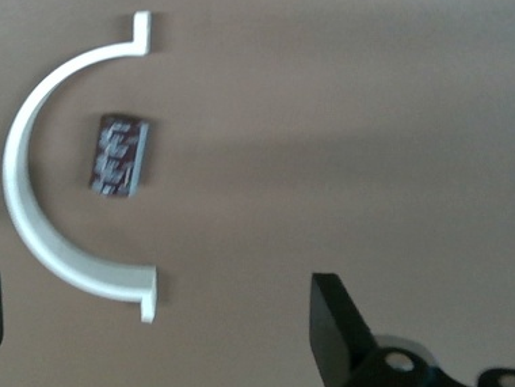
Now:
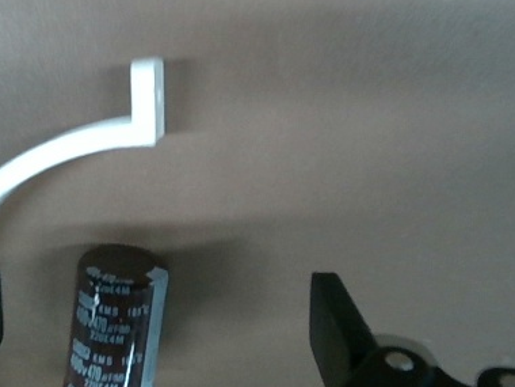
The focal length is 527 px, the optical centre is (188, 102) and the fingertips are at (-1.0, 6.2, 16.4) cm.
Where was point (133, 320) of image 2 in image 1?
[130, 144]
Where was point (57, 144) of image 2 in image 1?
[94, 53]
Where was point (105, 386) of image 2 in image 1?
[113, 178]
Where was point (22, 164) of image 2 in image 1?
[75, 63]
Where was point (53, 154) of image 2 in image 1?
[91, 57]
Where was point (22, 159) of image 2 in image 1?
[75, 60]
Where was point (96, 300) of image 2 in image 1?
[110, 134]
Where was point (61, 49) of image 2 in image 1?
[94, 4]
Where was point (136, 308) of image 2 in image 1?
[132, 138]
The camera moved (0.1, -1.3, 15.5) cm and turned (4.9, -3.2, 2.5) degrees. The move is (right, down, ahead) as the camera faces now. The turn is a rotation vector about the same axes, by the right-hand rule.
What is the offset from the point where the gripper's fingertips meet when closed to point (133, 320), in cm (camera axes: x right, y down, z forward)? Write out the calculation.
Match in image 1: (130, 144)
Lens distortion: small
Without the rotation = (130, 144) rotated by (-4.9, 3.2, -2.5) degrees = (162, 191)
Disparity in y = 191 - 320 = -129 px
Pixels from centre = 191 - 102 = 89 px
Depth = (focal length * move down - pixels from centre * move ahead) / disparity = (527 * (-1.3) - 89 * 15.5) / (-129) = (-685.1 - 1379.5) / (-129) = -2064.6 / (-129) = 16.0 cm
Right of the camera = (x - centre x) * depth / focal length = (133 - 188) * 16.0 / 527 = -1.7 cm
Down from the camera = (y - centre y) * depth / focal length = (320 - 102) * 16.0 / 527 = 6.6 cm
From the fingertips = (right, down, depth) - fingertips = (-1.7, 6.6, 16.0) - (-1.0, 6.2, 16.4) = (-0.7, 0.4, -0.4) cm
Between the fingers? yes
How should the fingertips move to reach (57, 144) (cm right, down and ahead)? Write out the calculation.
Match in image 1: (94, 53)
Lens distortion: small
Without the rotation = (94, 53) rotated by (-4.9, 3.2, -2.5) degrees = (123, 102)
Disparity in x = 123 - 57 = 66 px
Pixels from centre = 123 - 188 = -65 px
Depth = (focal length * move right - pixels from centre * move ahead) / disparity = (527 * 0.1 - (-65) * 15.5) / 66 = (52.7 - (-1007.5)) / 66 = 1060.2 / 66 = 16.1 cm
Right of the camera = (x - centre x) * depth / focal length = (57 - 188) * 16.1 / 527 = -4.0 cm
Down from the camera = (y - centre y) * depth / focal length = (144 - 102) * 16.1 / 527 = 1.3 cm
From the fingertips = (right, down, depth) - fingertips = (-4.0, 1.3, 16.1) - (-1.0, 6.2, 16.4) = (-3.0, -4.9, -0.3) cm
Between the fingers? no
